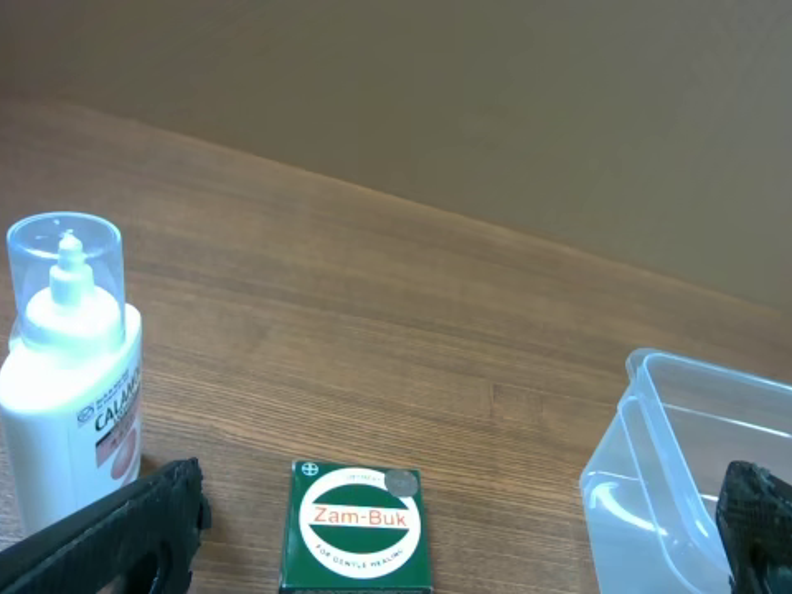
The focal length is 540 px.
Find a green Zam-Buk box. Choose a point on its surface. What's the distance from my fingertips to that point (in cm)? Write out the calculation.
Where the fingertips would meet: pixel (460, 488), depth ~ 9.5 cm
Green Zam-Buk box: pixel (355, 530), depth ~ 23.8 cm
Forward = object depth - fingertip depth = 23.8 - 9.5 = 14.3 cm
Right of the fingertips ~ -4.8 cm
Down from the fingertips ~ 7.0 cm
Total distance = sqrt(forward**2 + right**2 + down**2) = sqrt(14.3**2 + (-4.8)**2 + 7.0**2) = 16.6 cm
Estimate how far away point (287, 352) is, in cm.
35.3
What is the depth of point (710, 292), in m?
0.666
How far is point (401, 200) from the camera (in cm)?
60.7
